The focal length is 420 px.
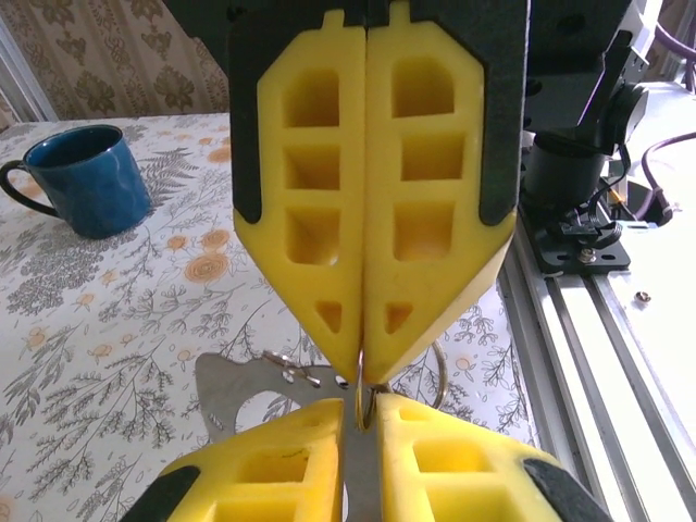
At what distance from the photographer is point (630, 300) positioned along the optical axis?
1.051 ft

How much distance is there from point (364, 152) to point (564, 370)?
268 millimetres

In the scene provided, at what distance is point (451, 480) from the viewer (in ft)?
0.20

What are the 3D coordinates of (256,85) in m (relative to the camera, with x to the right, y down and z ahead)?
(-0.017, -0.032, 0.077)

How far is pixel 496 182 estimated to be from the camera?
0.07m

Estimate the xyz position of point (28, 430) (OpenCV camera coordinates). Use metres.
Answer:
(-0.214, 0.112, 0.278)

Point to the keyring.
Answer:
[222,384]

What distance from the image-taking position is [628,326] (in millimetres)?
304

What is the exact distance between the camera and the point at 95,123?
0.67 m

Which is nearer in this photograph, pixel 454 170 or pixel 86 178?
pixel 454 170

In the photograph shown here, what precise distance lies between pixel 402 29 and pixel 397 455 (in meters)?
0.07

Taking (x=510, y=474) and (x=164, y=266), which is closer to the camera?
(x=510, y=474)

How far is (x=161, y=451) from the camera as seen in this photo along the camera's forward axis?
0.855ft

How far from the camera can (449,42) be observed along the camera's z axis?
0.07 meters

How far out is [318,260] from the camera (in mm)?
84

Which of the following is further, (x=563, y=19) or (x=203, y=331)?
(x=203, y=331)

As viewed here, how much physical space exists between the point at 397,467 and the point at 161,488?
34mm

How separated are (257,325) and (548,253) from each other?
24.5 centimetres
